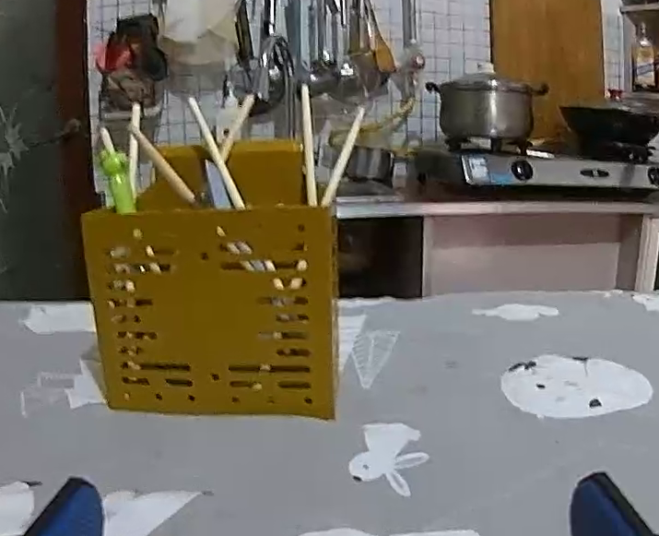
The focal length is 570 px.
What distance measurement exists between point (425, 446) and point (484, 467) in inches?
1.44

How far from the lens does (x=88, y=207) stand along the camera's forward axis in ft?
5.233

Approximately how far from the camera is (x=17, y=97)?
1481 mm

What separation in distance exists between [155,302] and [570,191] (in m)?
1.180

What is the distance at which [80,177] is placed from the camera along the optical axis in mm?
1568

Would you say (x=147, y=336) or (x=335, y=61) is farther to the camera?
(x=335, y=61)

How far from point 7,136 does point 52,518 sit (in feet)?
5.773

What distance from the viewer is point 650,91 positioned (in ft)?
5.447

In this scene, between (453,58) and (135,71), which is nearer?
(135,71)

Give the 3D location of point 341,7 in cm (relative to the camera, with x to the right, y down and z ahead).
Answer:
(3.3, -74.8, 151.2)

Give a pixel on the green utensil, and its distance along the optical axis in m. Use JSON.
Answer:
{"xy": [118, 182], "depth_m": 0.364}

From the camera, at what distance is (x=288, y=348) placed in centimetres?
33.1

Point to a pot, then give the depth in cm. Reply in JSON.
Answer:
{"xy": [489, 108], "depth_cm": 130.5}

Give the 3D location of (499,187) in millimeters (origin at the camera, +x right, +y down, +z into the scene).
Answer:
(383, -186, 1245)

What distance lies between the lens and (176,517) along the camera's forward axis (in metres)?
0.244

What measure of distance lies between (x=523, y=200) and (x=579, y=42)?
0.879m

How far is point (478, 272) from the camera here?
1.244 meters

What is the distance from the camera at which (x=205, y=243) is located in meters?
0.319

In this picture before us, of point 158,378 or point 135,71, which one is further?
point 135,71

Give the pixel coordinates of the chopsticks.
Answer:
(309, 149)
